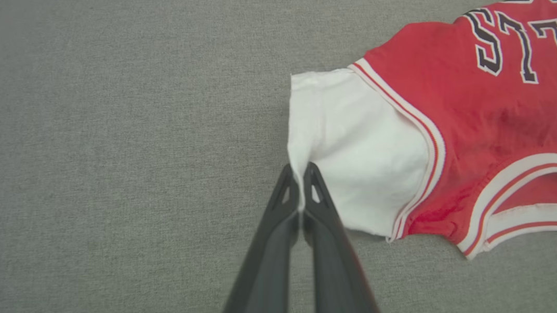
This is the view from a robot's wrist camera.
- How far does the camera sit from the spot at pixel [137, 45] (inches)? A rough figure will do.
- roughly 10 inches
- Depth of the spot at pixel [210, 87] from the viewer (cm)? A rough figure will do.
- roughly 23 centimetres
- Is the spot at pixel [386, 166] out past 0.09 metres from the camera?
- yep
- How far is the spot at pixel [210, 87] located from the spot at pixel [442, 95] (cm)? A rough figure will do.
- roughly 19 centimetres
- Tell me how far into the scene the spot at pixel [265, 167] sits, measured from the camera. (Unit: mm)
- roughly 202 millimetres
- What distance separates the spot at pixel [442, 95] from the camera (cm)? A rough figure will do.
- roughly 18 centimetres
